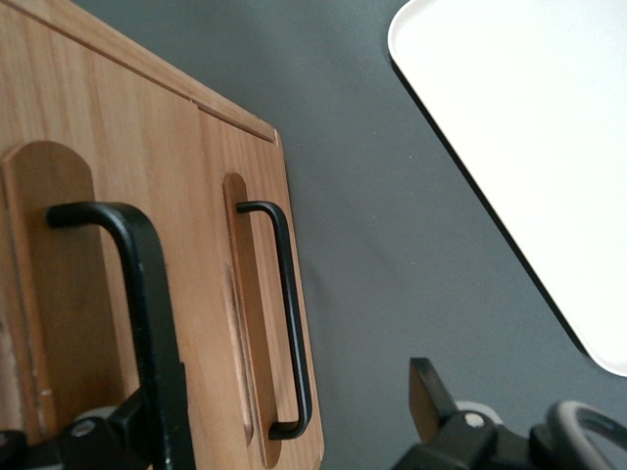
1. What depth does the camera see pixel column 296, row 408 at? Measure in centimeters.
31.3 cm
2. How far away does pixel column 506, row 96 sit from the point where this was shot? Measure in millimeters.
332 mm
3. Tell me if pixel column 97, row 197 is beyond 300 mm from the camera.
no
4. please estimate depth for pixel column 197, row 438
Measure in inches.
7.4 in
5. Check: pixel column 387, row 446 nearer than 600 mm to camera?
yes
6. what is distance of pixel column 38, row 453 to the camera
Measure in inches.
3.6 in
